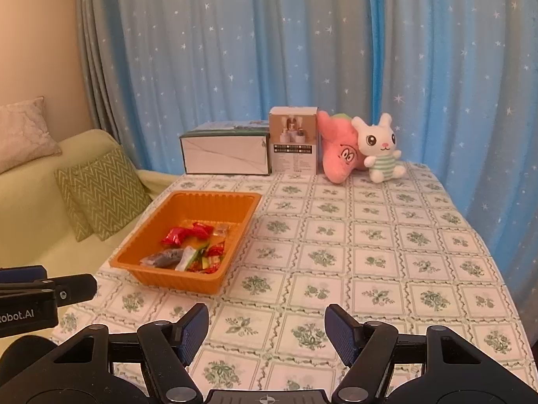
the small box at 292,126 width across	13.6 cm
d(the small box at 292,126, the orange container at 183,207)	37.0 cm
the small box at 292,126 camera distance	76.6 cm
